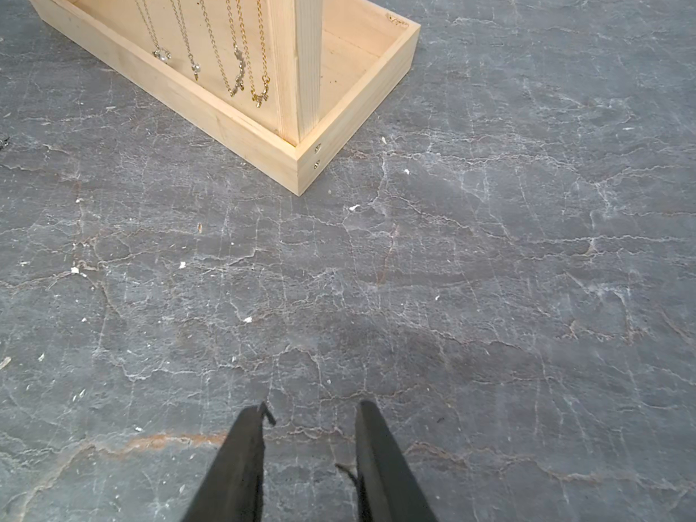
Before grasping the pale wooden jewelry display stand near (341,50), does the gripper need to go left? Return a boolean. False
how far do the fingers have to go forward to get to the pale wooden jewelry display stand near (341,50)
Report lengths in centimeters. 29.4 cm in the pointing direction.
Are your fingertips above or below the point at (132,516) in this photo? The fingertips appear above the point at (132,516) in the photo.
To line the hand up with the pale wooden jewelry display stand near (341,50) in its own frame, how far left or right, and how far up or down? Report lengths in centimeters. It's 2.6 cm to the right and 6.3 cm up.
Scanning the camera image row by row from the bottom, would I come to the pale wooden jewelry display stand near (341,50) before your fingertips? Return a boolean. False.
